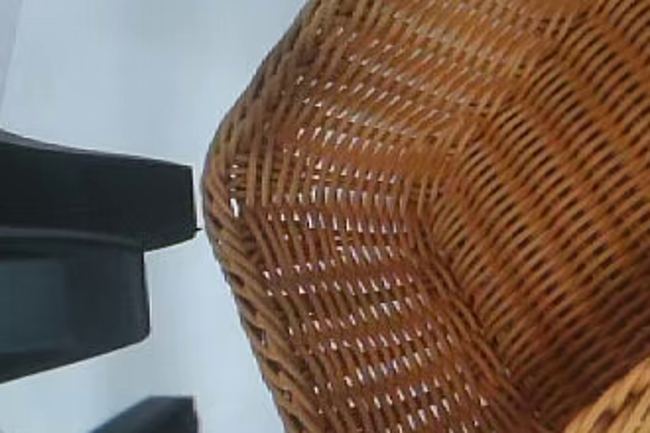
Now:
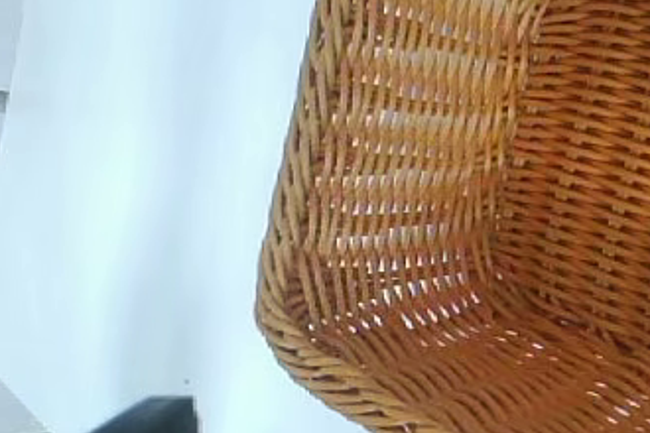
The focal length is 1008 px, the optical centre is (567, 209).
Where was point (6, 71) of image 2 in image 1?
out of view
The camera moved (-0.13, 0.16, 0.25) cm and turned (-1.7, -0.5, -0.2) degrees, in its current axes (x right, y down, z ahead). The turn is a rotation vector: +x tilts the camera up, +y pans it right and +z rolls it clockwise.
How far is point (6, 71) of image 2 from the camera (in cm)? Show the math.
Match in image 1: out of view, so can't triangulate
Depth by eye ≈ 65.1 cm
